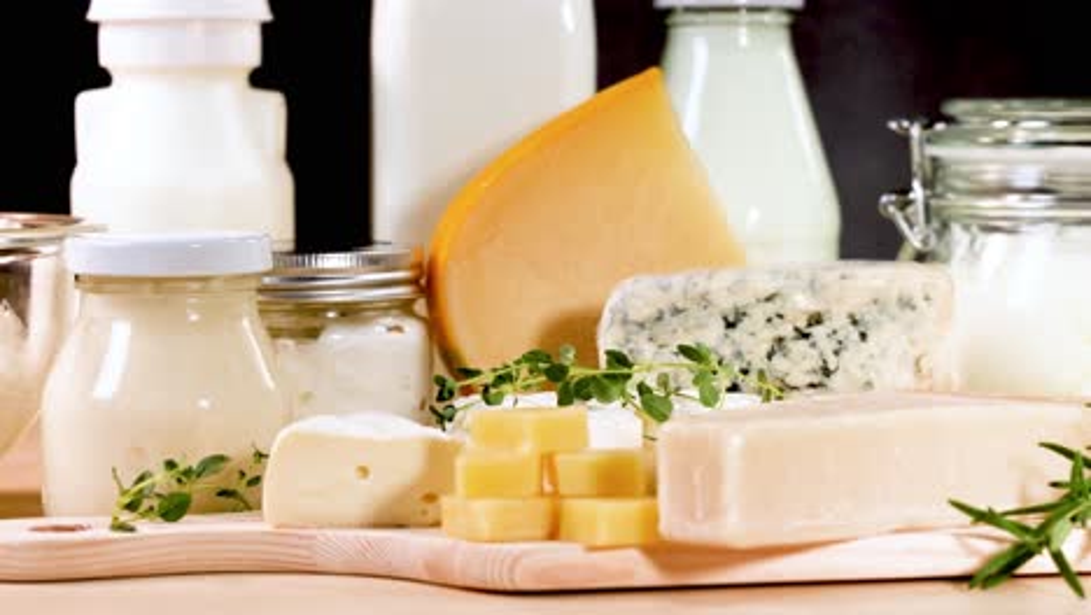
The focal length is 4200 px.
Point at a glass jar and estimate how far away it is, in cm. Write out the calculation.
Pixel: (157, 366)
Edge pixels: (80, 513), (227, 234)
Size in pixels = sqrt((227 - 80)^2 + (513 - 234)^2) = 315 px
Actual size ≈ 12.2 cm
Distance from the camera = focal length * actual size / size in pixels = 4200 * 12.2 / 315 = 162.7 cm
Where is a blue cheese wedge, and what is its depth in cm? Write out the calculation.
Pixel: (793, 322)
Edge pixels: (602, 317), (947, 327)
Size in pixels = sqrt((947 - 602)^2 + (327 - 317)^2) = 345 px
Actual size ≈ 14.1 cm
Distance from the camera = focal length * actual size / size in pixels = 4200 * 14.1 / 345 = 171.7 cm
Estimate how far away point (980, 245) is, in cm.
177.6
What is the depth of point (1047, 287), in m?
1.741
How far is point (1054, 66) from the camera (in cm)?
210.8
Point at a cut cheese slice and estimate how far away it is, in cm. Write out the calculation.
Pixel: (572, 227)
Edge pixels: (437, 331), (684, 140)
Size in pixels = sqrt((684 - 437)^2 + (331 - 140)^2) = 312 px
Actual size ≈ 13.5 cm
Distance from the camera = focal length * actual size / size in pixels = 4200 * 13.5 / 312 = 181.7 cm
